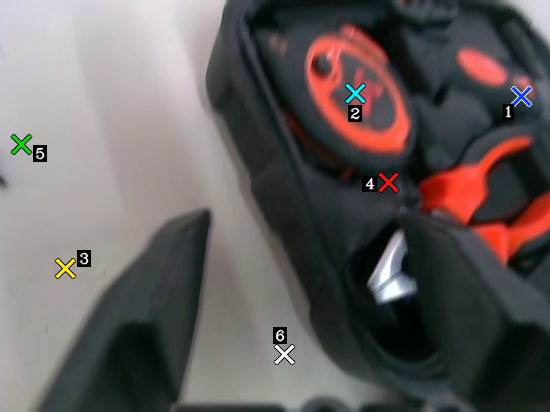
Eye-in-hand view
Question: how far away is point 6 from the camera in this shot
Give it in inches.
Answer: 4.3

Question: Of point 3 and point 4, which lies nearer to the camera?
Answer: point 3

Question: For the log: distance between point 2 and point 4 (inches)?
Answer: 1.3

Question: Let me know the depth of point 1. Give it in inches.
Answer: 6.1

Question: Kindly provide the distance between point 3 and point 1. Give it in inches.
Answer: 7.4

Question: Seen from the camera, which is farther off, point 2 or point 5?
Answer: point 2

